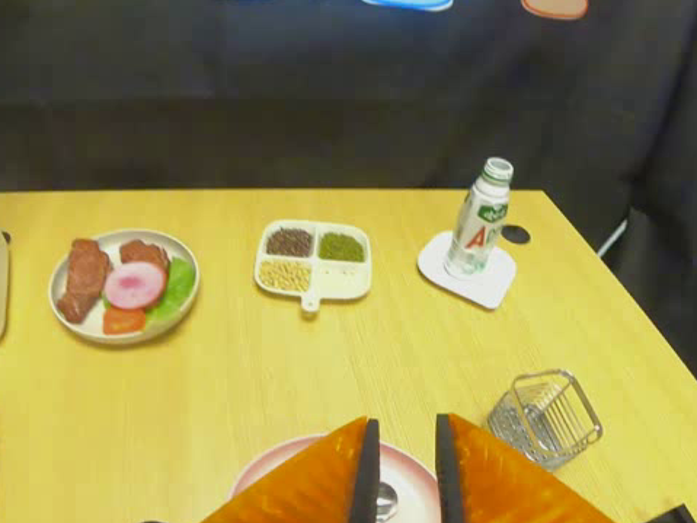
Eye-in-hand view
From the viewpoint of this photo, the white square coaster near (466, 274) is 0.667 m away.
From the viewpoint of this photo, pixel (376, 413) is 0.483 m away.
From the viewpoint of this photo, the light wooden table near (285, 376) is 0.504 m away.
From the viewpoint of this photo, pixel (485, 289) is 0.658 m away.
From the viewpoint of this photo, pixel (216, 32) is 0.575 m away.
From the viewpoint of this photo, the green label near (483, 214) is 0.600 m away.
